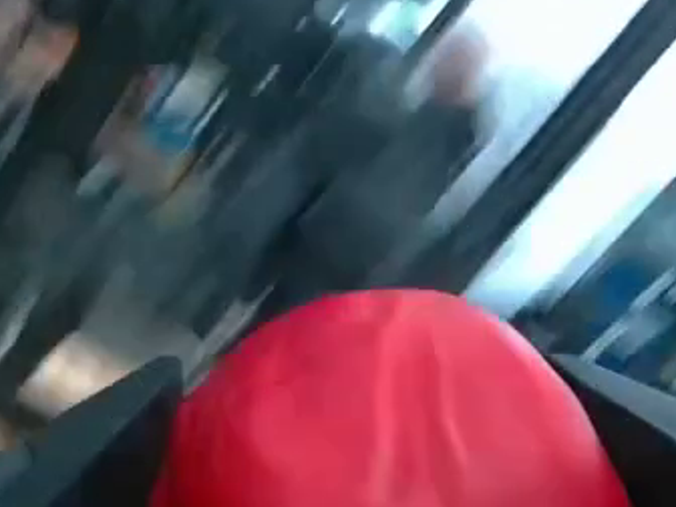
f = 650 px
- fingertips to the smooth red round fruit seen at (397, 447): 3.7 centimetres
